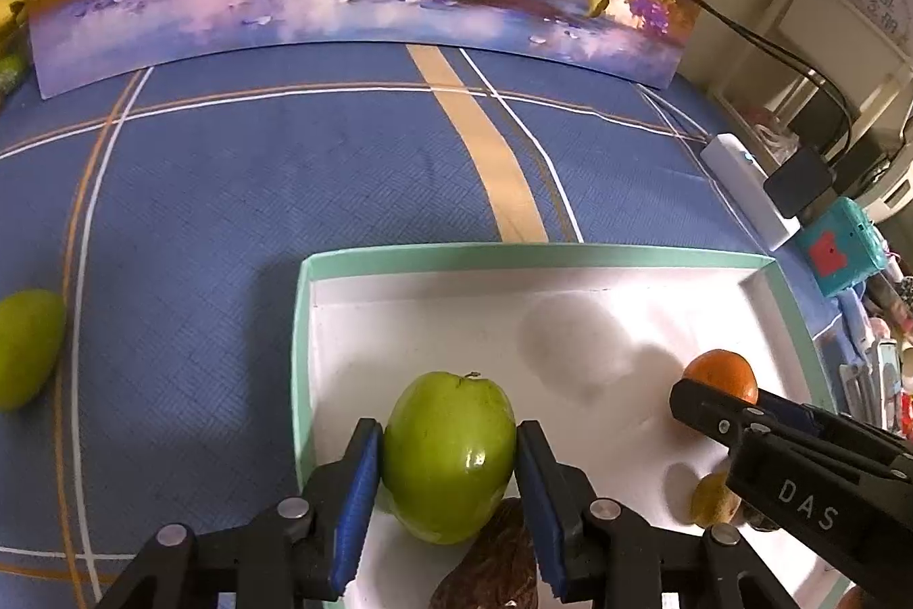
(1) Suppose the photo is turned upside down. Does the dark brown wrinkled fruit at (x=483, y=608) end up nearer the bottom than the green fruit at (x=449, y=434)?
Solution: no
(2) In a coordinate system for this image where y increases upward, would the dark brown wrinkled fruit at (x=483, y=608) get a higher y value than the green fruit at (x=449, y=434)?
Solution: no
